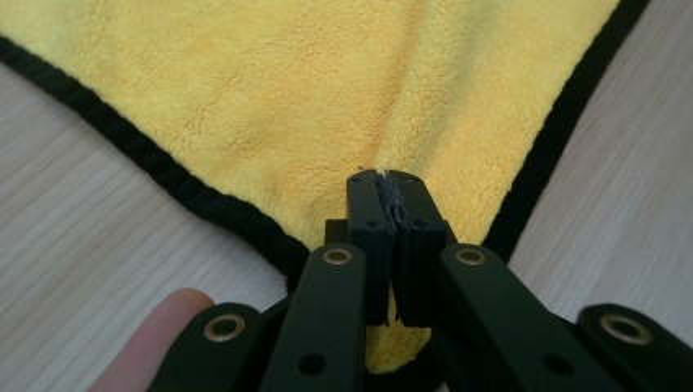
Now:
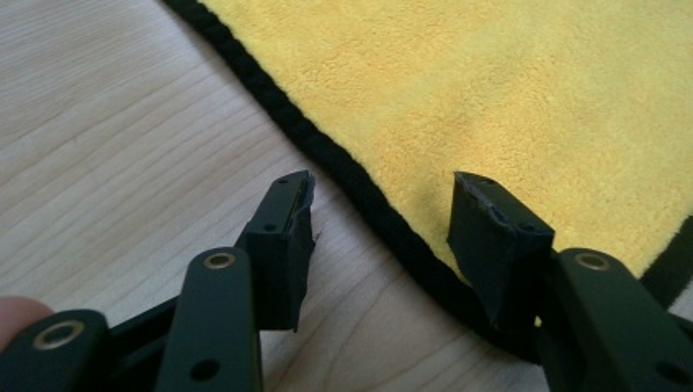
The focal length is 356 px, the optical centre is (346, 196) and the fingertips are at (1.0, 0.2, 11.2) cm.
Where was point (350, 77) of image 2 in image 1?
[231, 116]
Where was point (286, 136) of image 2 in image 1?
[172, 196]
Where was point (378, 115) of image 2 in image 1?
[266, 152]
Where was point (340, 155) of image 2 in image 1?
[231, 205]
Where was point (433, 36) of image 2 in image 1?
[315, 57]
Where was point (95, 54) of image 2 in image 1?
out of view
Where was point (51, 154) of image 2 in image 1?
out of view
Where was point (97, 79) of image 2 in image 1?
out of view
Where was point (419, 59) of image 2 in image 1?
[302, 85]
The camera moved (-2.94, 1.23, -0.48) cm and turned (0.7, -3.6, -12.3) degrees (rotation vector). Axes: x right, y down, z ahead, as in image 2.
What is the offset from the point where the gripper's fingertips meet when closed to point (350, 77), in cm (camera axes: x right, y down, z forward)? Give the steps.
Same point in image 1: (231, 116)
Lens distortion: small
Corrected for the turn = (231, 116) rotated by (-0.7, 3.6, 12.3) degrees = (274, 102)
Shift in x = 274 - 350 = -76 px
Pixels from centre = 274 - 346 = -72 px
Depth = (focal length * move right - pixels from centre * move ahead) / shift = (356 * (-2.94) - (-72) * (-0.48)) / (-76) = (-1046.64 - 34.56) / (-76) = -1081.2 / (-76) = 14.2 cm
Right of the camera = (x - centre x) * depth / focal length = (350 - 346) * 14.2 / 356 = 0.2 cm
Down from the camera = (y - centre y) * depth / focal length = (77 - 196) * 14.2 / 356 = -4.7 cm
From the fingertips = (right, down, depth) - fingertips = (0.2, -4.7, 14.2) - (1.0, 0.2, 11.2) = (-0.8, -4.9, 3.0) cm
Would closing now pinch that exact spot? no
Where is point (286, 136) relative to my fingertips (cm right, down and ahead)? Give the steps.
Same point in image 1: (172, 196)
Lens distortion: small
Corrected for the turn = (172, 196) rotated by (-0.7, 3.6, 12.3) degrees = (202, 167)
Shift in x = 202 - 286 = -84 px
Pixels from centre = 202 - 346 = -144 px
Depth = (focal length * move right - pixels from centre * move ahead) / shift = (356 * (-2.94) - (-144) * (-0.48)) / (-84) = (-1046.64 - 69.12) / (-84) = -1115.76 / (-84) = 13.3 cm
Right of the camera = (x - centre x) * depth / focal length = (286 - 346) * 13.3 / 356 = -2.2 cm
Down from the camera = (y - centre y) * depth / focal length = (136 - 196) * 13.3 / 356 = -2.2 cm
From the fingertips = (right, down, depth) - fingertips = (-2.2, -2.2, 13.3) - (1.0, 0.2, 11.2) = (-3.2, -2.4, 2.1) cm
Would closing now pinch that exact spot? no
